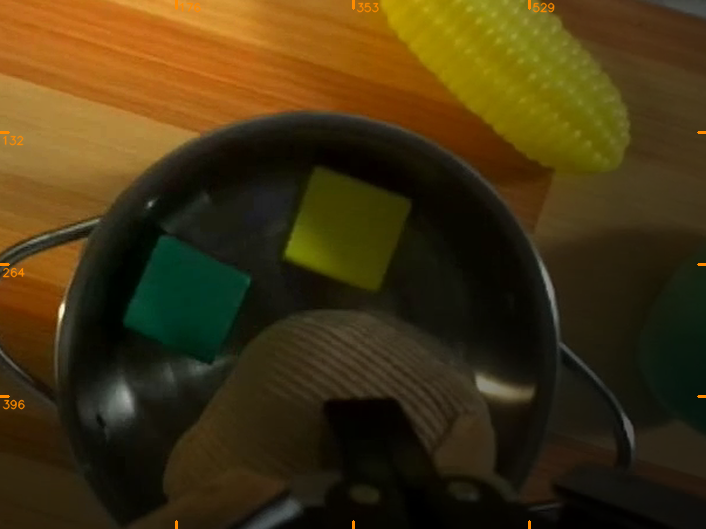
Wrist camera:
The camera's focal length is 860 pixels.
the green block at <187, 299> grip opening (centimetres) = 2.7
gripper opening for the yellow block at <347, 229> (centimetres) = 2.9
